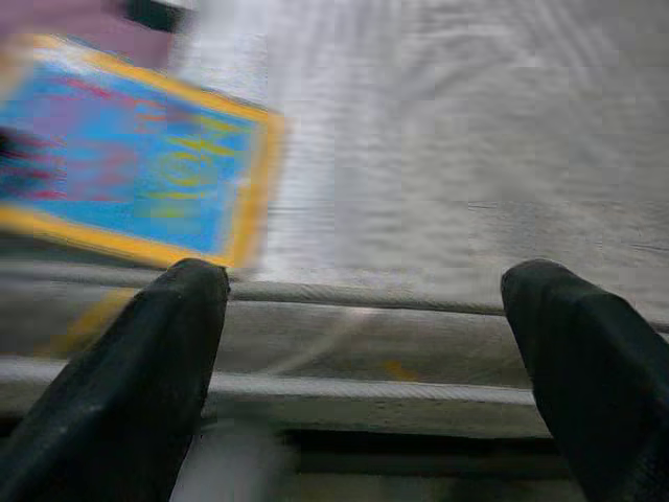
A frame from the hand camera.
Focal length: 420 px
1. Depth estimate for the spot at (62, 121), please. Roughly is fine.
26 centimeters
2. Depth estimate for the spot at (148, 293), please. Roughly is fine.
7 centimeters
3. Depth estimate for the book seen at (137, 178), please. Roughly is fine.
26 centimeters
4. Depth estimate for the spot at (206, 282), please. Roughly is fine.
9 centimeters
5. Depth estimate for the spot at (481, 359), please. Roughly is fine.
28 centimeters
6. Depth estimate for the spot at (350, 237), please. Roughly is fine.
29 centimeters
